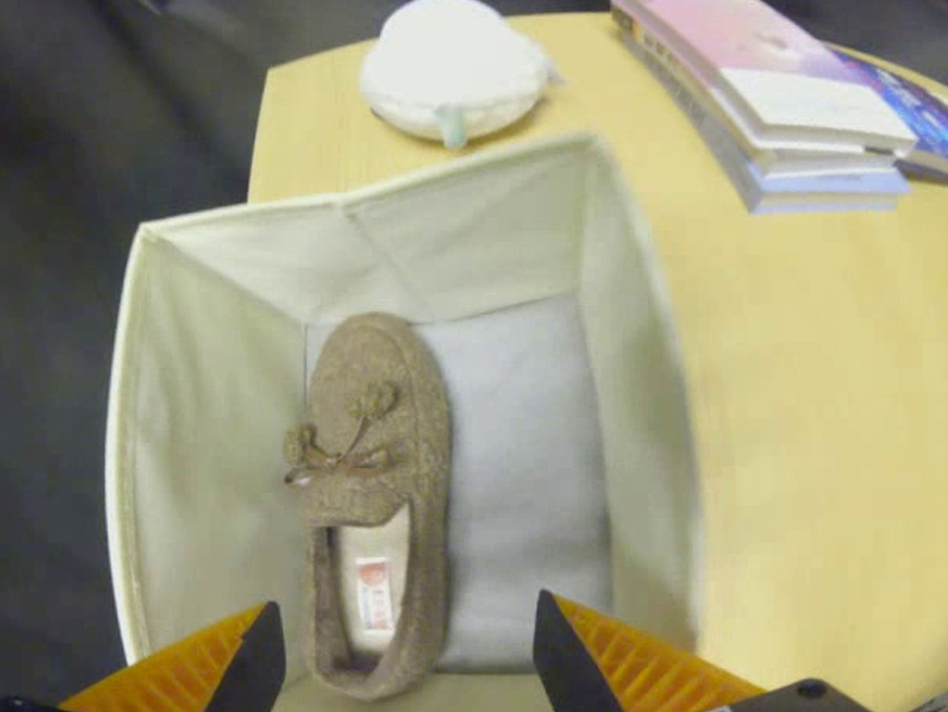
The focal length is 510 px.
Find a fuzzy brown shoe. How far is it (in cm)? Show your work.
Position in the image: (373, 449)
Endpoints: (302, 507), (446, 507)
Apparent size = 446 − 302 = 144 px
True size ≈ 8.0 cm
Distance = focal length × true size / apparent size = 510 × 8.0 / 144 = 28.3 cm
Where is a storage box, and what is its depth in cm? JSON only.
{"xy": [491, 243], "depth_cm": 22.0}
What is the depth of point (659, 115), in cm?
30.6
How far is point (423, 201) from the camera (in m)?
0.182
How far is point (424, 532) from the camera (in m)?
0.264
